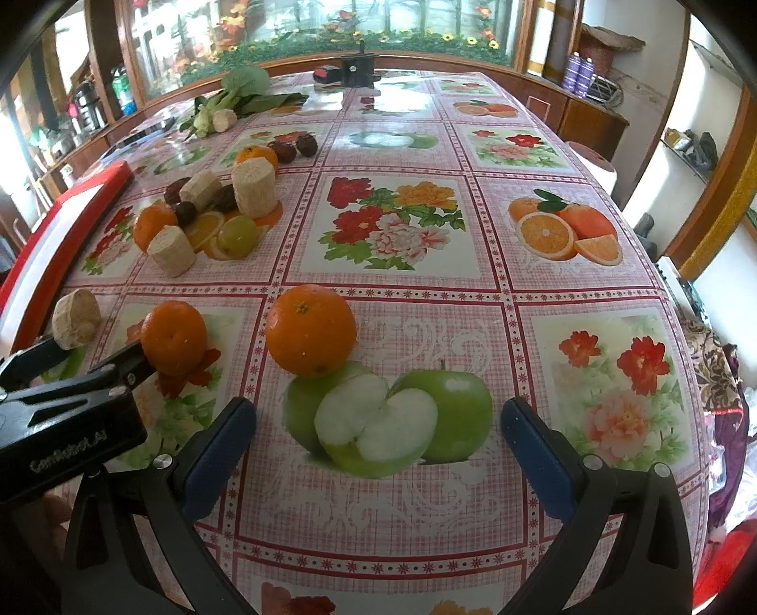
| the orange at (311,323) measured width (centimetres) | 3.4 |
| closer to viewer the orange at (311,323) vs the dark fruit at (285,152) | orange |
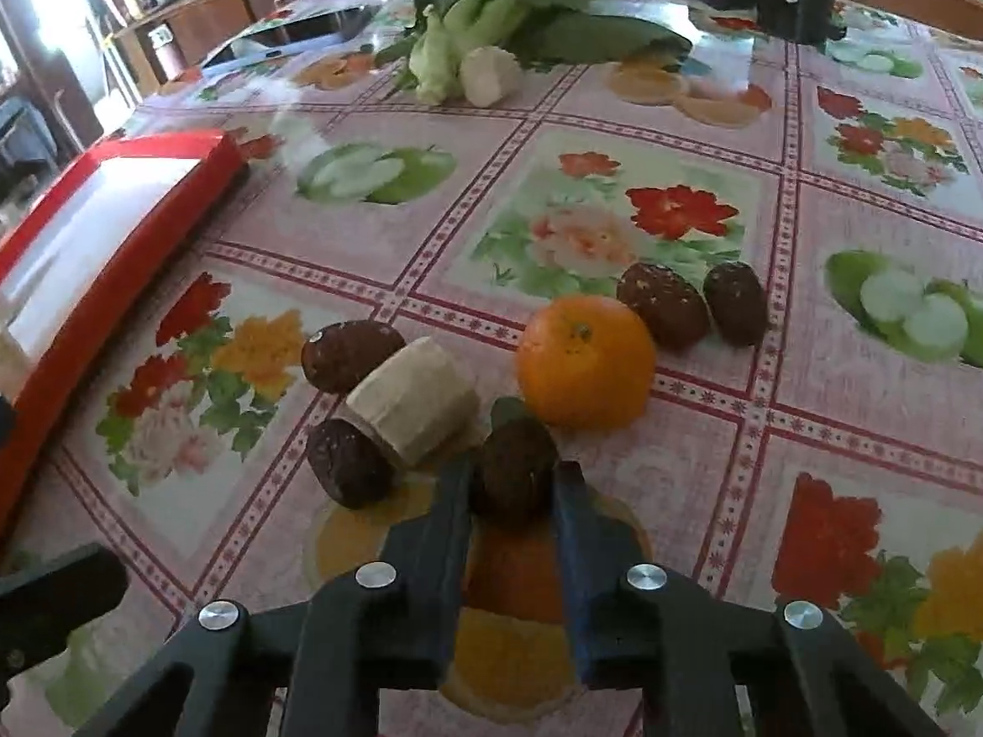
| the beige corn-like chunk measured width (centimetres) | 2.7 |
